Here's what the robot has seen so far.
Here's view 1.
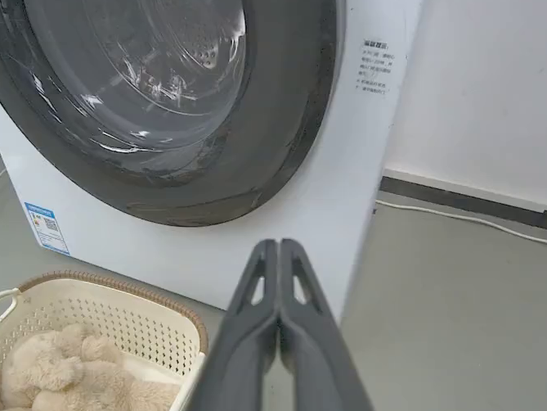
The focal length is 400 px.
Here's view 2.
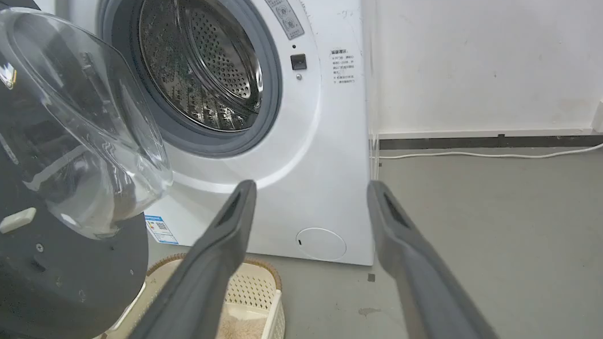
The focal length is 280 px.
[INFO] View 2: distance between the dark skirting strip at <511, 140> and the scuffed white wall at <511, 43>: 12 inches
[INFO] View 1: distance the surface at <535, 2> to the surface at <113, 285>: 35 inches
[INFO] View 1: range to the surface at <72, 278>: 23 inches
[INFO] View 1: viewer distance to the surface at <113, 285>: 22 inches
